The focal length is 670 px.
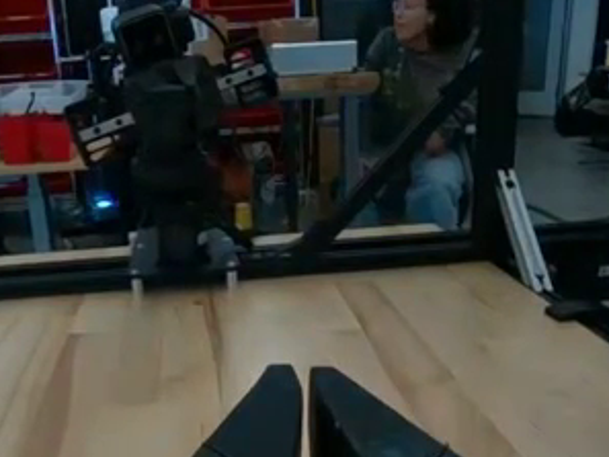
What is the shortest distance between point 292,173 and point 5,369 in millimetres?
2305

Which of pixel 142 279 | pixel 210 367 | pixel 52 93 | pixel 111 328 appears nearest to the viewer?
pixel 210 367

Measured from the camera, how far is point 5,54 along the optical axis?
159.50 inches

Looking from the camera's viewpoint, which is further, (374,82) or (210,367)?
(374,82)

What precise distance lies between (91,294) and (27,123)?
5.284ft

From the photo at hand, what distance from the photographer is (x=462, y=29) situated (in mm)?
2599

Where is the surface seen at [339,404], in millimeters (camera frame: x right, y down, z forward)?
(5, 24, 89)

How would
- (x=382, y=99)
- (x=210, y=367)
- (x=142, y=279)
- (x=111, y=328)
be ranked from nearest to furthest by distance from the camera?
(x=210, y=367) → (x=111, y=328) → (x=142, y=279) → (x=382, y=99)

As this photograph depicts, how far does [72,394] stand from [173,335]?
5.10 inches

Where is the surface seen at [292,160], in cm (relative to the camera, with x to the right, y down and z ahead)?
(-5.8, -27.6, 279.9)

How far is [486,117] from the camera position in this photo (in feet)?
2.551

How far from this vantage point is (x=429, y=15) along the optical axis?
256.3cm

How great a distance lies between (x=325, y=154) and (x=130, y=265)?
208.4 centimetres

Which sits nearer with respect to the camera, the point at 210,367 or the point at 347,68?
the point at 210,367

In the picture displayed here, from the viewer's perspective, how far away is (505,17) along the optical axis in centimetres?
74.7

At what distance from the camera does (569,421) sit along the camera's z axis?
465 mm

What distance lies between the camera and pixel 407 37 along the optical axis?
8.564 ft

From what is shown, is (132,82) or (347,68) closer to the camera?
(132,82)

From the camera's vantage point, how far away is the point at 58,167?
2156 mm

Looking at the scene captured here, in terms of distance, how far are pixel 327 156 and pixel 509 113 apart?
2.072 metres

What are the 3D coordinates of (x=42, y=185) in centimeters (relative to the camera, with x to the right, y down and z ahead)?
(-94.8, -15.5, 234.8)

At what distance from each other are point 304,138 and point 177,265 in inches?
84.86

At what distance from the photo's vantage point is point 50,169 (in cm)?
215.1
